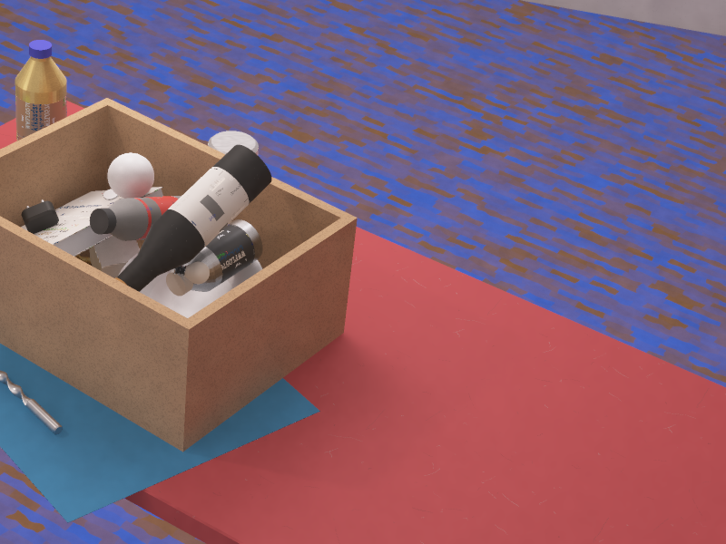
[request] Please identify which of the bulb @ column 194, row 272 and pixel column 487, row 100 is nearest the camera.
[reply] the bulb @ column 194, row 272
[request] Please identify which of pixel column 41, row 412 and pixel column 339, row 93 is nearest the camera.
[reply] pixel column 41, row 412
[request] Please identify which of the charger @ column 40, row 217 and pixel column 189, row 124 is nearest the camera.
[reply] the charger @ column 40, row 217
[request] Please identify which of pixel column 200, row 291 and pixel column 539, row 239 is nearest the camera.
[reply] pixel column 200, row 291
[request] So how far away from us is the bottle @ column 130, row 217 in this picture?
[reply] 1.85 meters
